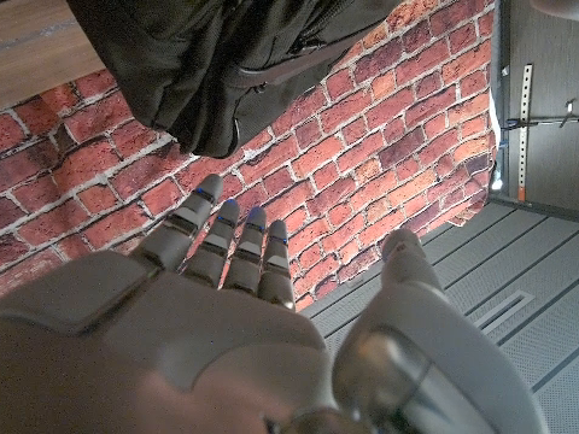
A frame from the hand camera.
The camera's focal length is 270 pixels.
Q: Depth reading at the spot at <66, 171>?
(A) 127.6 centimetres
(B) 275.9 centimetres
(C) 59.0 centimetres
(D) 27.3 centimetres
A: C
Q: how much deeper in the frame is the spot at <293, 229> than the spot at <237, 103>
(A) 13.9 centimetres
(B) 63.8 centimetres
(C) 38.4 centimetres
(D) 23.1 centimetres
A: B
Q: what is distance of the spot at <485, 168> to the camera
(A) 109.4 centimetres
(B) 23.7 centimetres
(C) 51.0 centimetres
A: A
Q: Determine the distance from the spot at <265, 203> to the spot at <237, 103>.
(A) 57.6 centimetres
(B) 12.7 centimetres
(C) 27.1 centimetres
(D) 122.8 centimetres
A: A
Q: Work out how far the spot at <265, 203> is from the camera's viewpoint.
(A) 81.2 centimetres
(B) 37.4 centimetres
A: A
Q: i need the depth for the spot at <566, 217>
(A) 131.0 centimetres
(B) 189.6 centimetres
(C) 90.5 centimetres
(D) 62.5 centimetres
A: B
Q: What depth would a depth sensor at the camera report for the spot at <352, 94>?
(A) 83.9 centimetres
(B) 169.9 centimetres
A: A
